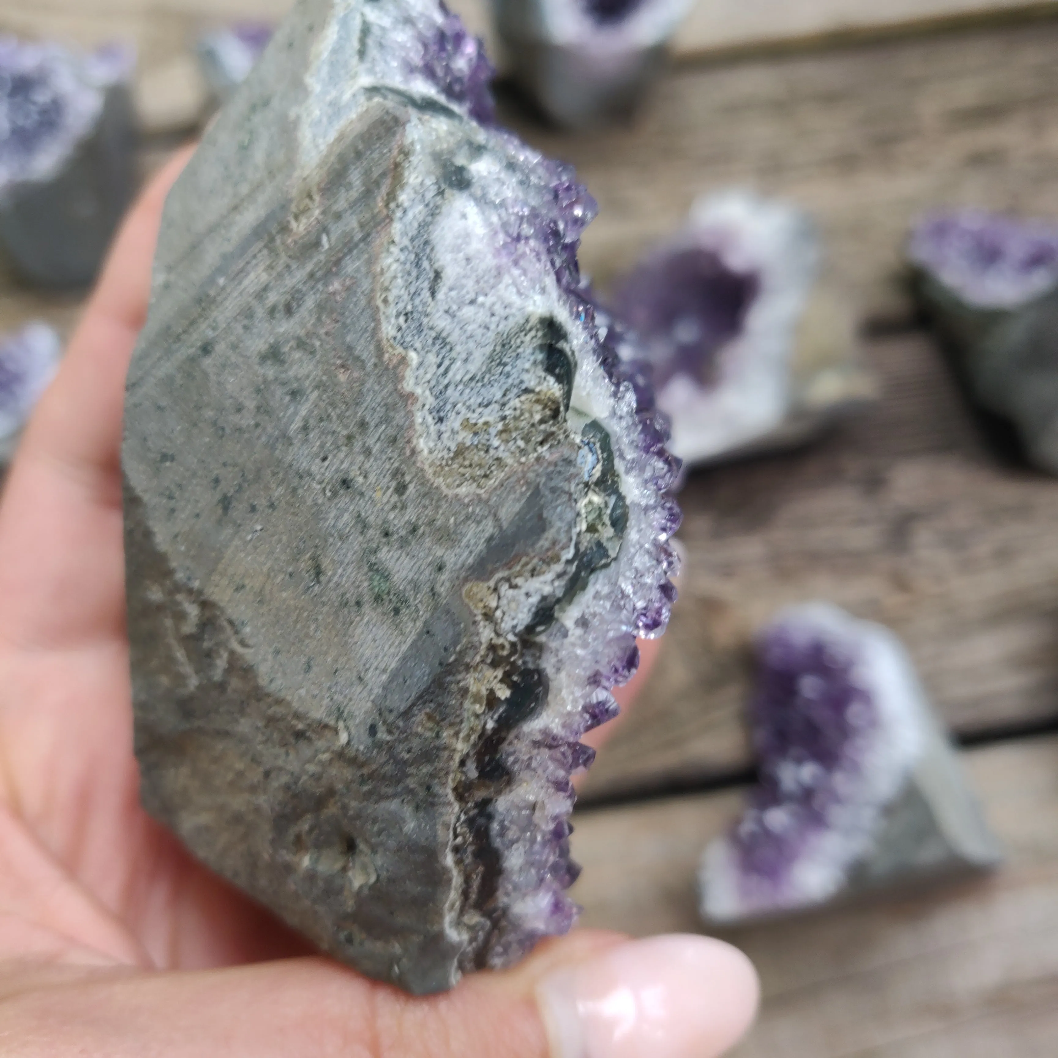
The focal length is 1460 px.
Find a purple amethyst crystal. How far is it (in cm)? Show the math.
Pixel: (840, 774)
Opposite edges: (815, 905), (865, 622)
Size in pixels = √((865 − 815)² + (905 − 622)²) = 287 px
Physical size ≈ 7.8 cm
Depth = focal length × physical size / size in pixels = 1460 × 7.8 / 287 = 39.7 cm
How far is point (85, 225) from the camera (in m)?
0.448
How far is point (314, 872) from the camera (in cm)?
28.8
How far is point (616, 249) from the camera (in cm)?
46.8
